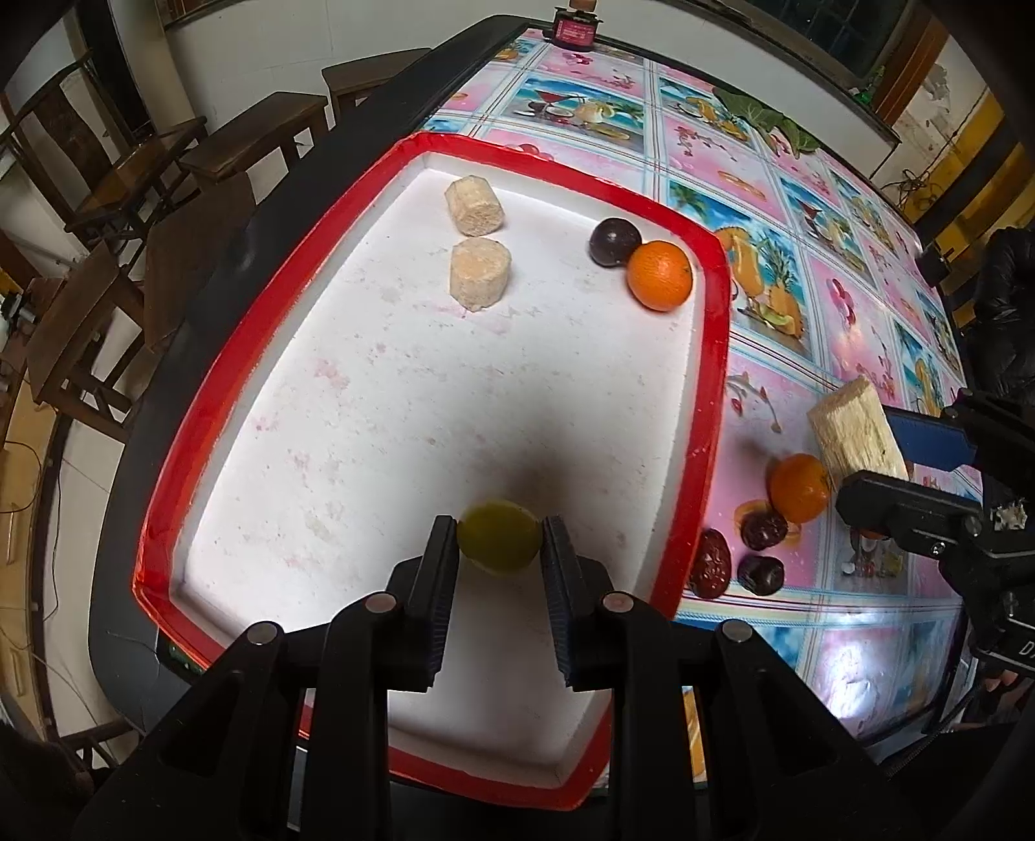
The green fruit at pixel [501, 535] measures 1 in across.
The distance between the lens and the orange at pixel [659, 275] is 7 in.
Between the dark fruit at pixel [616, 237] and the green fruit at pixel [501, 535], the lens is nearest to the green fruit.
